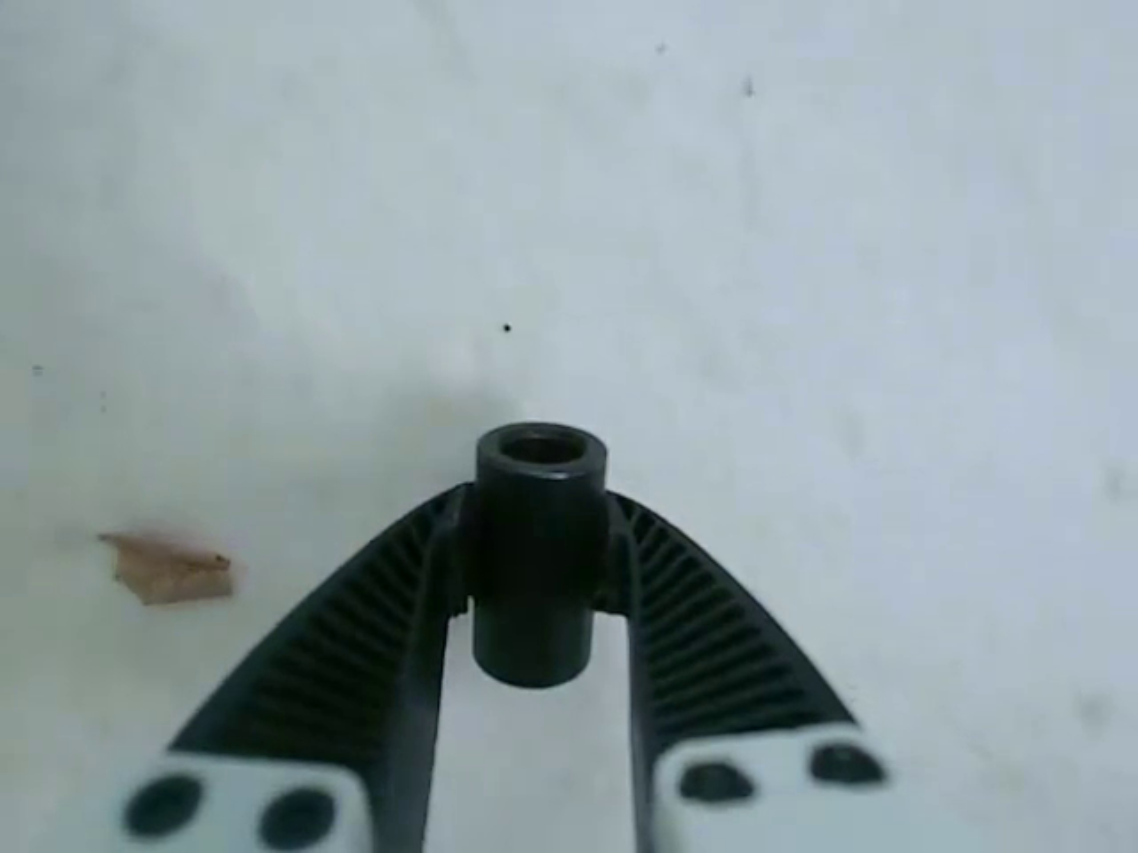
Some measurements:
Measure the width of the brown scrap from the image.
About 1.3 cm
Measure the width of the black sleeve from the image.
About 2.2 cm
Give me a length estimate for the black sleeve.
About 4.3 cm
